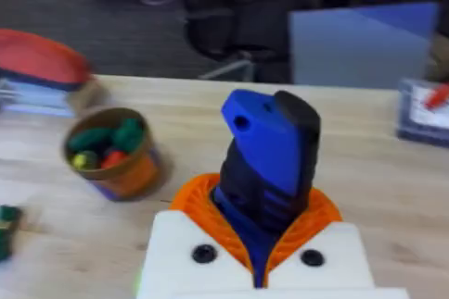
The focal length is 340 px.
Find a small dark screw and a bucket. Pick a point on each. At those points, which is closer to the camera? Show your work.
Small dark screw: at (205, 251), depth ≈ 13.7 cm
Bucket: at (122, 180), depth ≈ 52.6 cm
Depths: 13.7 < 52.6
Answer: small dark screw
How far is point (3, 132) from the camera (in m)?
0.71
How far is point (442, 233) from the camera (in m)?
0.49
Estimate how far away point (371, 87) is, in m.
1.65
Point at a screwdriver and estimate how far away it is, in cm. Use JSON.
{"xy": [444, 92], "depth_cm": 60.6}
